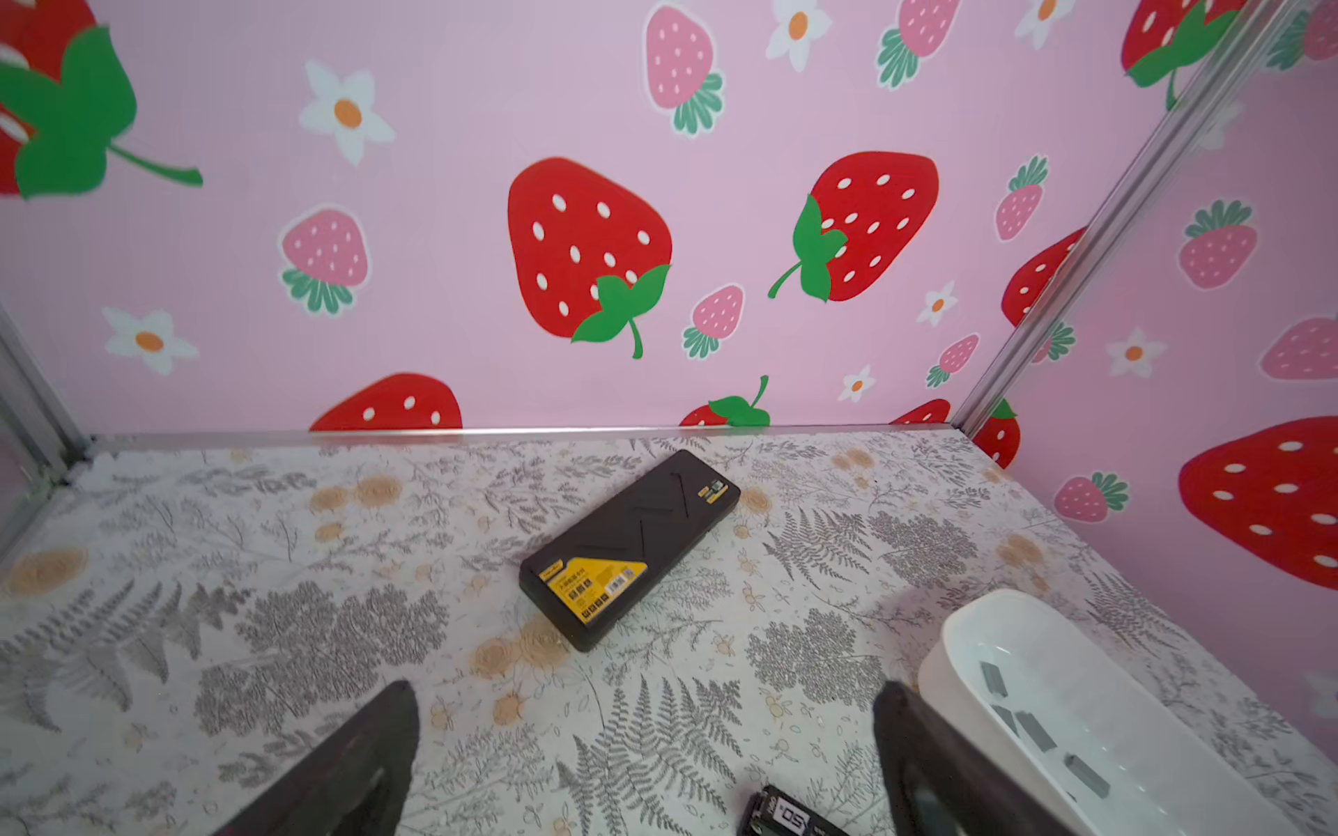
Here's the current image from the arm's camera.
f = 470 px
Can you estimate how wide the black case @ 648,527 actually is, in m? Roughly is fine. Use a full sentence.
The width of the black case @ 648,527 is 0.09 m.

